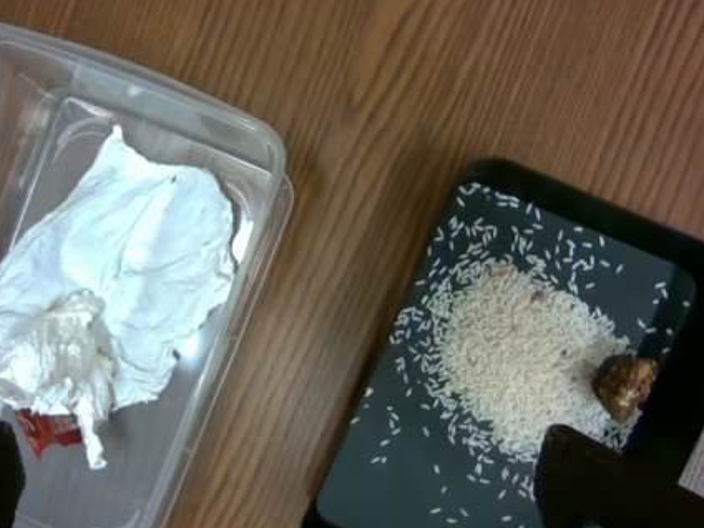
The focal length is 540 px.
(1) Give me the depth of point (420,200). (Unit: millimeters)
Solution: approx. 370 mm
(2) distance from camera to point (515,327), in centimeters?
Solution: approx. 37.1 cm
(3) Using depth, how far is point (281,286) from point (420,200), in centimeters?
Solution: approx. 11.0 cm
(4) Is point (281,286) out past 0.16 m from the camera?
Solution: yes
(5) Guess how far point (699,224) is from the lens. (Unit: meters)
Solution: approx. 0.379 m
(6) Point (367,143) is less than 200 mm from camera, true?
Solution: no
